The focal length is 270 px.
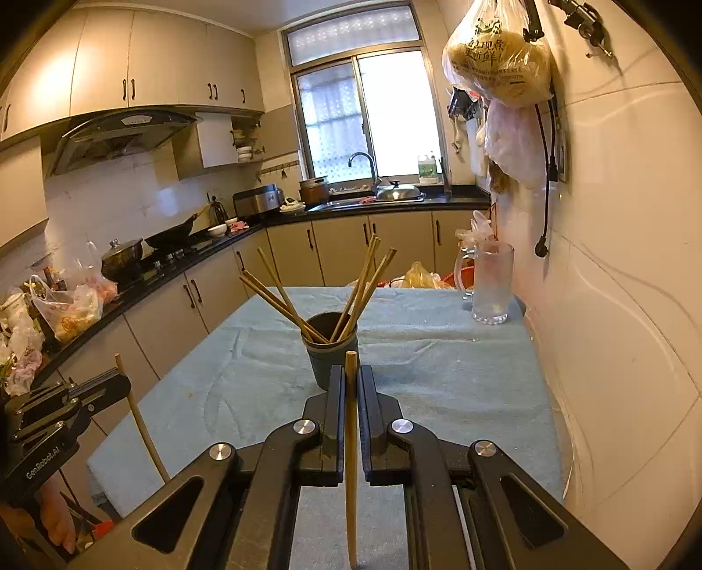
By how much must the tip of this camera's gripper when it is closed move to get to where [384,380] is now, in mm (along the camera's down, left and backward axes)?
(85, -59, -275)

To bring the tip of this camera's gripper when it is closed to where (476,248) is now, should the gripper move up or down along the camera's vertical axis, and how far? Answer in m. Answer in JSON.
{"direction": "up", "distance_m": 0.136}

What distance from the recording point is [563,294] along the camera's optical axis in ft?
1.52

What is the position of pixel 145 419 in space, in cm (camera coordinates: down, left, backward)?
(21.5, 36.8, -35.7)

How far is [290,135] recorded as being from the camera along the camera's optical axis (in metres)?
1.85

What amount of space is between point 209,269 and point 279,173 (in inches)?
47.06

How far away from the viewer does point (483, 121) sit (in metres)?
0.81

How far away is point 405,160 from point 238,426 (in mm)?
2029

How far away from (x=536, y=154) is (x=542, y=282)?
34.3 centimetres

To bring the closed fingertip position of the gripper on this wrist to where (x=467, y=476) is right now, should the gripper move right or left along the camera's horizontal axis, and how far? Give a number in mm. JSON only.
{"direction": "right", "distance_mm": 32}

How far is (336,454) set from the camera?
0.224ft

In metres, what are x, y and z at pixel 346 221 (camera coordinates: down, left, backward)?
(-0.477, -0.003, -1.540)

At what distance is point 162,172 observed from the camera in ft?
4.46

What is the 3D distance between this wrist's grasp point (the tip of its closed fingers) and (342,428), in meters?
0.05

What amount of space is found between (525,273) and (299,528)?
90.6 centimetres

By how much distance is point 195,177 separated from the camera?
165.3 cm

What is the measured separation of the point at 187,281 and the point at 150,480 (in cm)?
108.0

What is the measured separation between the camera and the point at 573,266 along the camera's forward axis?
0.41 meters

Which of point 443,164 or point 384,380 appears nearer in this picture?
point 384,380

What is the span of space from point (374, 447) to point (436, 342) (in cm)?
42.1

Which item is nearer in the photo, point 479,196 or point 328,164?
point 479,196

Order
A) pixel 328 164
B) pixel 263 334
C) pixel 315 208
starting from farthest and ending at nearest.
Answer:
1. pixel 328 164
2. pixel 315 208
3. pixel 263 334

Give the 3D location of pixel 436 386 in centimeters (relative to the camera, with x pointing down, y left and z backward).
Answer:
(12.5, -13.5, -37.2)

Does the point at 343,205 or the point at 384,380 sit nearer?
the point at 384,380

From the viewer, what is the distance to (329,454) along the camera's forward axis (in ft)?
0.23

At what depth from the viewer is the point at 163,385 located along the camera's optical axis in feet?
1.44

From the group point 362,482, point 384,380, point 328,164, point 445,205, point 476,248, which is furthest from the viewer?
point 328,164
